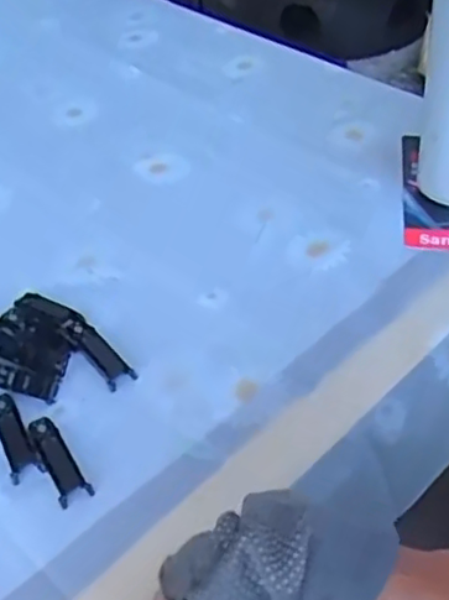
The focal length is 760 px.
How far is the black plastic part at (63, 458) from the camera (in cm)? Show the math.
Edge pixels: (29, 423), (68, 505)
Real size ≈ 5.1 cm
Size in pixels = √((68 − 29)² + (505 − 423)²) = 91 px
Depth = focal length × real size / size in pixels = 760 × 5.1 / 91 = 42.6 cm
